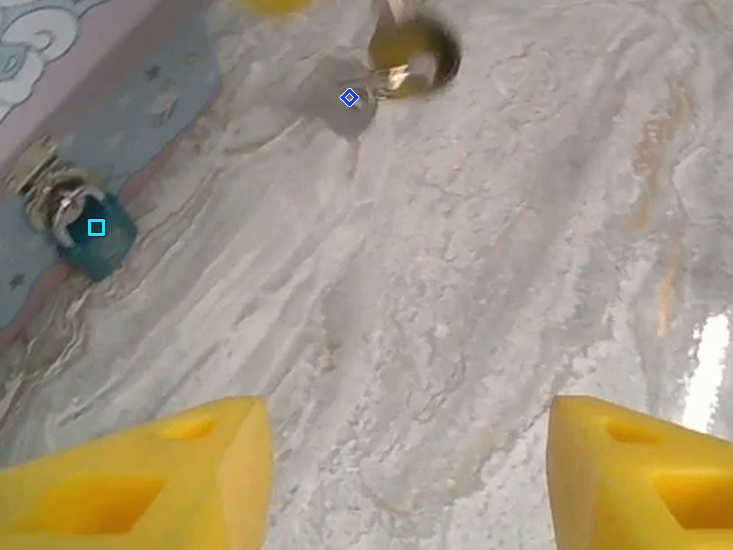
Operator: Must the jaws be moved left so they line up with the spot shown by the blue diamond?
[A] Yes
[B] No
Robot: A
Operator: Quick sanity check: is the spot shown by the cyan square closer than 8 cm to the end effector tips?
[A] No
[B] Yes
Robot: A
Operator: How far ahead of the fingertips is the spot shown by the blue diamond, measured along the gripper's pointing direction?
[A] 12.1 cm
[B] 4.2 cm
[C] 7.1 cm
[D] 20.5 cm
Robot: D
